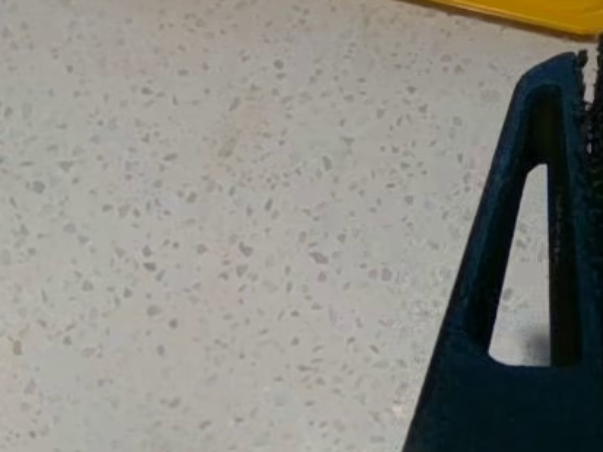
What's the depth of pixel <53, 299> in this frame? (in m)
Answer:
That's 0.331m.
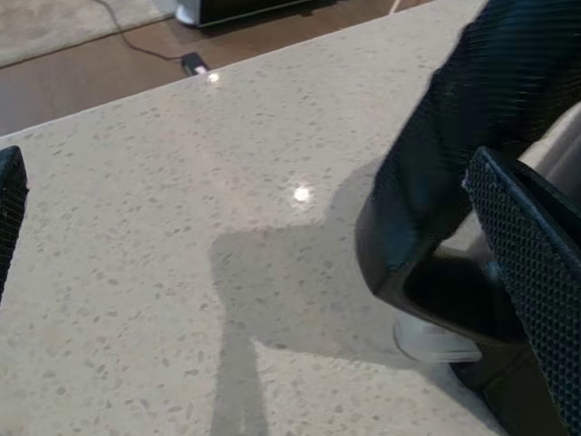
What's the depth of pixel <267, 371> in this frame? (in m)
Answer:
That's 0.240m.
